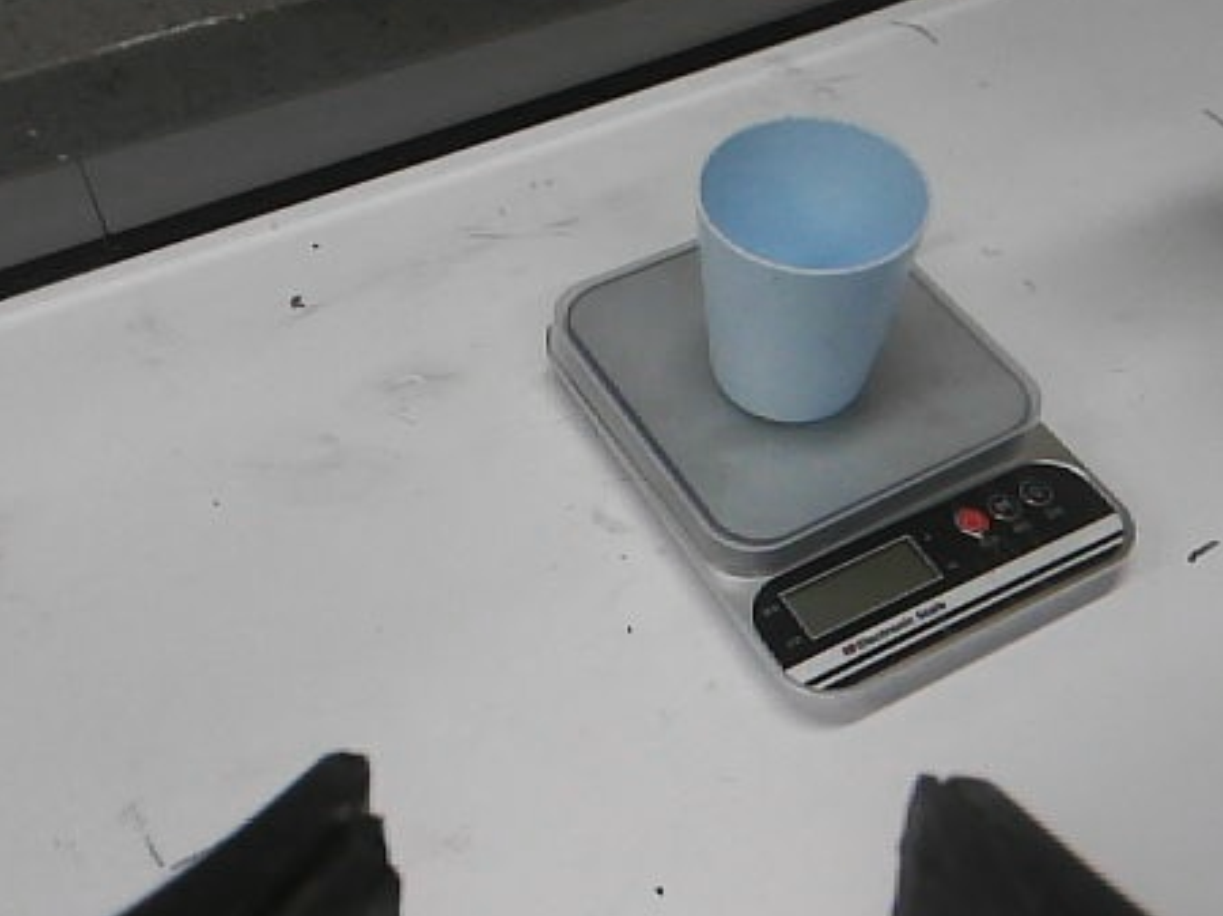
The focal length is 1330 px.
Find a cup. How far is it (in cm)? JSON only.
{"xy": [813, 205], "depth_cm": 46.3}
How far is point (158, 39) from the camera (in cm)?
51.2
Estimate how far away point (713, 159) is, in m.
0.433
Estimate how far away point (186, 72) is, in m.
0.526
